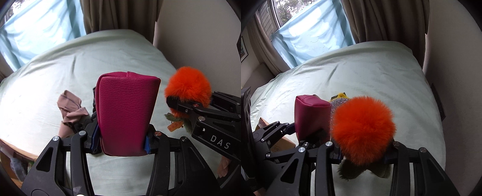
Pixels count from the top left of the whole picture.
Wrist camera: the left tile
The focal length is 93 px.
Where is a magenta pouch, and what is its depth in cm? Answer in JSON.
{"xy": [126, 111], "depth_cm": 7.7}
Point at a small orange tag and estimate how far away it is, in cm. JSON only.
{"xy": [175, 126], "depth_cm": 10.9}
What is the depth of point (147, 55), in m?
0.379
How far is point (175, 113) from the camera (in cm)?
10.0
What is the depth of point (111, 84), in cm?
7.5
